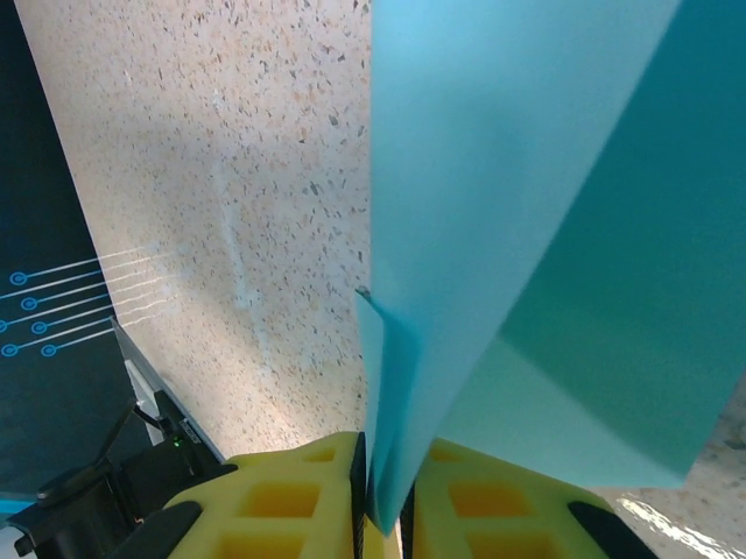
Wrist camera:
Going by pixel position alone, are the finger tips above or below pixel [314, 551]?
above
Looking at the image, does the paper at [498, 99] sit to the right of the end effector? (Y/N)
Y
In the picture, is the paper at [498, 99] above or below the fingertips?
above
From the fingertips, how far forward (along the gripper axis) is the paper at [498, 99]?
3.2 centimetres
